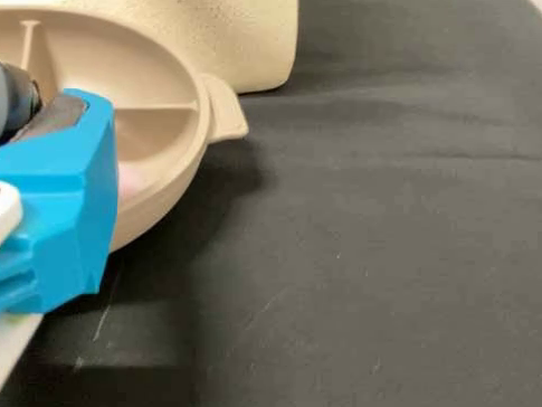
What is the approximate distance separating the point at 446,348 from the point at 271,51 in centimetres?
20.8

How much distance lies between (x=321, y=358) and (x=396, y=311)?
0.04m

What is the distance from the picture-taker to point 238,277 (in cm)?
22.4

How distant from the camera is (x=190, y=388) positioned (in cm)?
18.8

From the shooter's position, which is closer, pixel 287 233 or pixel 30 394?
pixel 30 394

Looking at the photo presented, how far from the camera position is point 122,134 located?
0.787 ft

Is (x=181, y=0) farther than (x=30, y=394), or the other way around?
(x=181, y=0)

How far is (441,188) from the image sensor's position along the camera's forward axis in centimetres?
28.1

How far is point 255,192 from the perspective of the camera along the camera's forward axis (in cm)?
26.2

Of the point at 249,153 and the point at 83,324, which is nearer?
the point at 83,324

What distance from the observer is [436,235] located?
25.6 cm

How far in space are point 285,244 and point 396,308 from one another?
0.06 m

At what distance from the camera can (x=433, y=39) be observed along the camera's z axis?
1.318 ft

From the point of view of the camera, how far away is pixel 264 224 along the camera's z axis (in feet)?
0.81

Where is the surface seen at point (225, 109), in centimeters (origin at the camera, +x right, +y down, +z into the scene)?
(-2.3, -4.8, 24.0)

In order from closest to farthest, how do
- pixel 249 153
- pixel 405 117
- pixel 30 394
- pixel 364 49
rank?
pixel 30 394 → pixel 249 153 → pixel 405 117 → pixel 364 49

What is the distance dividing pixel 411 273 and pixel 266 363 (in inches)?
3.44

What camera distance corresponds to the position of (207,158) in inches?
10.89

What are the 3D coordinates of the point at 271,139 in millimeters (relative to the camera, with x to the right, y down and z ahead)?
(0, -40, 294)

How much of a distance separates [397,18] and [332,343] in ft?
1.05

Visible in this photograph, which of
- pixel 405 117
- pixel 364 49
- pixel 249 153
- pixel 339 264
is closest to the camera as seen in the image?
pixel 339 264

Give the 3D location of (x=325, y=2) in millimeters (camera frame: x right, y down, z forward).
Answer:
(48, -178, 426)

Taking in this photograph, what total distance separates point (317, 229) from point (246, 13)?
0.15 meters
